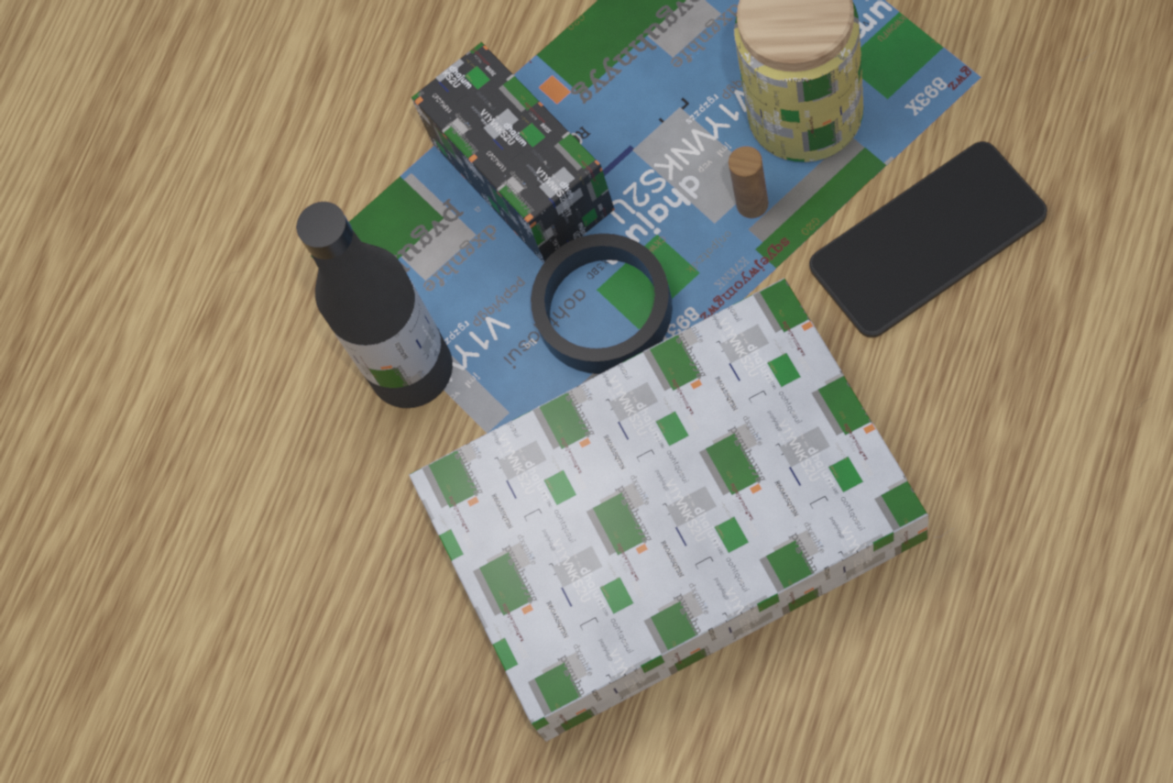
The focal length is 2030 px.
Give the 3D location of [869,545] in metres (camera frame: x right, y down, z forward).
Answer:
(0.176, 0.095, 1.264)

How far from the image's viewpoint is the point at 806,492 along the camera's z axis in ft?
4.205

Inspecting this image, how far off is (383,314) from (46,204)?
14.66 inches

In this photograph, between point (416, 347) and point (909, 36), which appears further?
point (909, 36)

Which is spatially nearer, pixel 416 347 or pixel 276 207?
pixel 416 347

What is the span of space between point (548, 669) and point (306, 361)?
30.6cm

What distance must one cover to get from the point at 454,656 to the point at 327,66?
1.522 ft

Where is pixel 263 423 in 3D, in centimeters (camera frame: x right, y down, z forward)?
(-22.5, 2.2, 141.6)

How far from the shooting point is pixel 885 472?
127.9cm

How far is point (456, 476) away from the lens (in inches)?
52.03

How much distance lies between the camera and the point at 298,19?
1532mm

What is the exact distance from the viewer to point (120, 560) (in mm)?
1395

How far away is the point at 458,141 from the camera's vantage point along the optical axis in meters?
1.391

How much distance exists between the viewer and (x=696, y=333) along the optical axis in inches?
52.45

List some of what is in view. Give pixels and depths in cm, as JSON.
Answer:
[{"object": "jar", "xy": [801, 74], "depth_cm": 131.2}]

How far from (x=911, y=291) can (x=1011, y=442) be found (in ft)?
0.405

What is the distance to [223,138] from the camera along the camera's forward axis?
59.22 inches

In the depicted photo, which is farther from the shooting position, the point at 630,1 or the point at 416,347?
the point at 630,1
